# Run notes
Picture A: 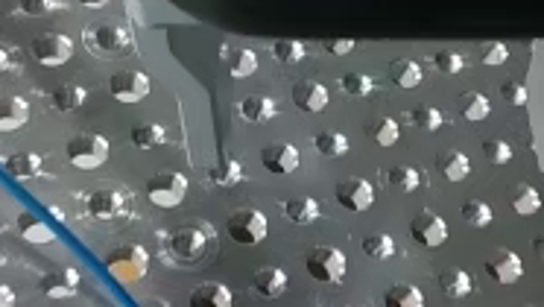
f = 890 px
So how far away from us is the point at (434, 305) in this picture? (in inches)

8.1

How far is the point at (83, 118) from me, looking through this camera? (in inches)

8.2

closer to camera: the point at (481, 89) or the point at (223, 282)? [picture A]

point at (223, 282)

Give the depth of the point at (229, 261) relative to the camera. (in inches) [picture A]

7.9

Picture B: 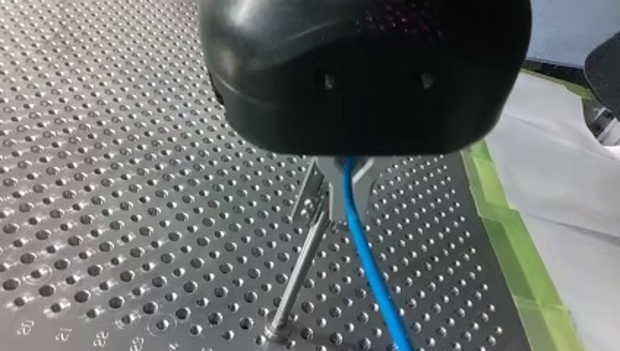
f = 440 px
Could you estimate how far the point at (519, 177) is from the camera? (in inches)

20.6

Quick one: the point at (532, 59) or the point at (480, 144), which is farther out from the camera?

point at (532, 59)

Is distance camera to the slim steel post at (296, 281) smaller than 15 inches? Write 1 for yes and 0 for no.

1

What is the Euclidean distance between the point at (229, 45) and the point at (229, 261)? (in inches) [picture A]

2.2

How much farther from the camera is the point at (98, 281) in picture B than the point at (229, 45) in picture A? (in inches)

2.1

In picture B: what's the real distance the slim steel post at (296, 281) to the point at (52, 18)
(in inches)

17.5

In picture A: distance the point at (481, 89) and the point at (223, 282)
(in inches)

3.5

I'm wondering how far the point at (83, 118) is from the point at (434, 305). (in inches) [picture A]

3.6

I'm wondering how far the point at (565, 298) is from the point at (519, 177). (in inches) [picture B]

7.0

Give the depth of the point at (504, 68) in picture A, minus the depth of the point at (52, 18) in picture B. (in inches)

-10.0

